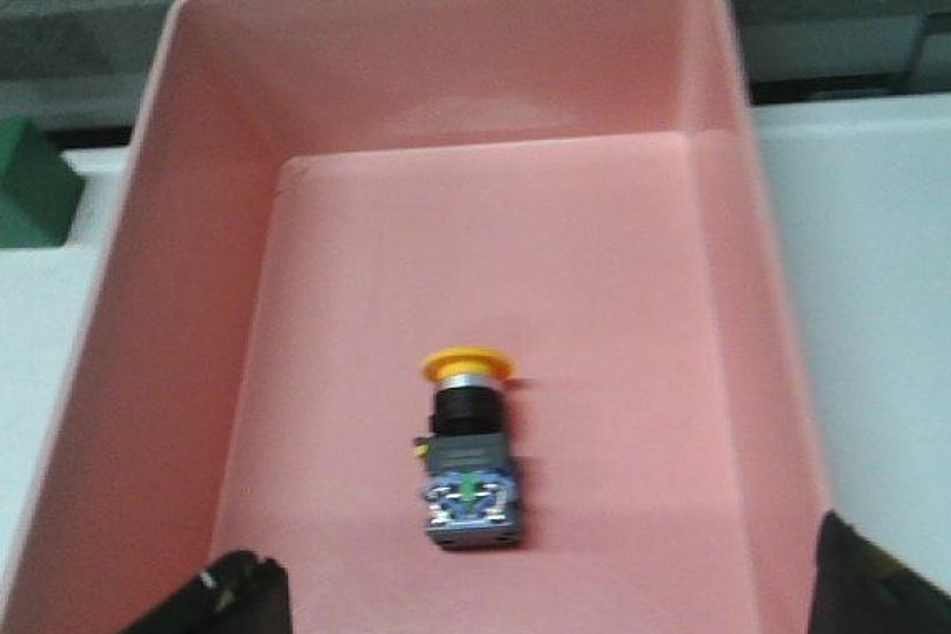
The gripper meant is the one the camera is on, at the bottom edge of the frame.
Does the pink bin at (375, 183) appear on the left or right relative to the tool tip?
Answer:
left
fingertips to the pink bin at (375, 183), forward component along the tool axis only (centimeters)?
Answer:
~34.4cm
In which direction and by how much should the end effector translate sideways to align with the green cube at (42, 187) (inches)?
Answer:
left by 10.0in
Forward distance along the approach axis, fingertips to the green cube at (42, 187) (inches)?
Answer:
~13.0in
